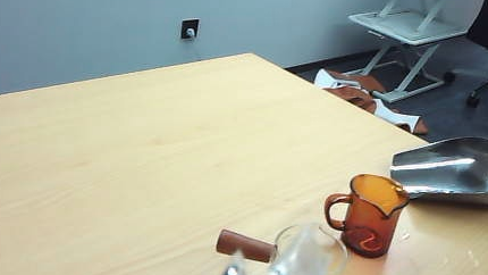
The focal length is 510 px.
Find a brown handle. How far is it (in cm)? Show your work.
Position in the image: (229, 242)
Edge pixels: (218, 239), (274, 254)
Size in the image = √((274 − 218)² + (254 − 239)²) = 58 px
True size ≈ 4.7 cm
Depth = focal length × true size ÷ size in the image = 510 × 4.7 ÷ 58 = 41.3 cm
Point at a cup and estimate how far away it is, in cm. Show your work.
Position in the image: (376, 199)
Edge pixels: (348, 246), (376, 176)
Size in the image = √((376 − 348)² + (246 − 176)²) = 75 px
True size ≈ 7.3 cm
Depth = focal length × true size ÷ size in the image = 510 × 7.3 ÷ 75 = 49.6 cm
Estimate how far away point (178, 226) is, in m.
0.490
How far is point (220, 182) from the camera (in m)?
0.571
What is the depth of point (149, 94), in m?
0.736
